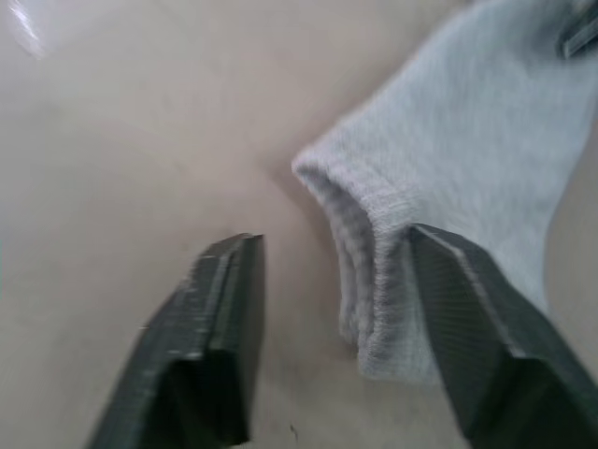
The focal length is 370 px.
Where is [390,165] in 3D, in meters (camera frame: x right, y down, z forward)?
(0.028, -0.018, 0.112)

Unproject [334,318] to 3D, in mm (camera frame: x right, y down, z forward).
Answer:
(11, 29, 111)

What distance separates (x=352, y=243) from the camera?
0.10 meters

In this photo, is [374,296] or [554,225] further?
[554,225]

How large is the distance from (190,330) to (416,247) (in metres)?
0.06

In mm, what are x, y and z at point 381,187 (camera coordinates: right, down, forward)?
(23, -10, 102)

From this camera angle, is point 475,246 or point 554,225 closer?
point 475,246

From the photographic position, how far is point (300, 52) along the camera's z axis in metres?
0.16

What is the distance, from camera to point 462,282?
0.229ft

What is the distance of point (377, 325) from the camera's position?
0.09m

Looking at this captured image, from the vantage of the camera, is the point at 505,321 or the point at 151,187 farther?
the point at 151,187

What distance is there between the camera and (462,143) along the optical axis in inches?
5.08

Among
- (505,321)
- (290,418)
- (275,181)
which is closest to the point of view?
(505,321)

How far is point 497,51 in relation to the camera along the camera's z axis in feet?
0.47

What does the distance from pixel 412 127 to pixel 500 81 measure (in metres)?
0.05

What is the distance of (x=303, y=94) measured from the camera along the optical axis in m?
0.15

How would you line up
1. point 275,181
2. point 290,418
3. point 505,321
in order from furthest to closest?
point 275,181
point 290,418
point 505,321

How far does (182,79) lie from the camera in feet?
0.47

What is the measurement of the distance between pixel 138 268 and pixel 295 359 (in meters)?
0.05

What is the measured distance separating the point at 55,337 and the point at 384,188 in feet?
0.32

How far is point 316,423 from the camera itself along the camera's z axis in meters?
0.10

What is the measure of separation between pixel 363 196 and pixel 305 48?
0.312 feet
